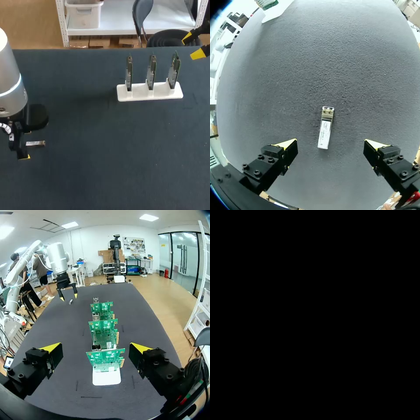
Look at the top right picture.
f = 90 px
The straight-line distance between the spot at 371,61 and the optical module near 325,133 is 0.12 m.
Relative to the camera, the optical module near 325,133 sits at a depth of 0.11 m.
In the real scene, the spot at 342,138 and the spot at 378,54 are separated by 0.14 m, point to point.
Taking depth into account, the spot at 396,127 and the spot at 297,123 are 0.15 m apart.
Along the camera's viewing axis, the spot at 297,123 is 0.12 m out.
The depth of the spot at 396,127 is 0.09 m.
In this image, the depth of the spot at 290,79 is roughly 0.13 m.
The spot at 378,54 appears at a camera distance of 0.10 m.
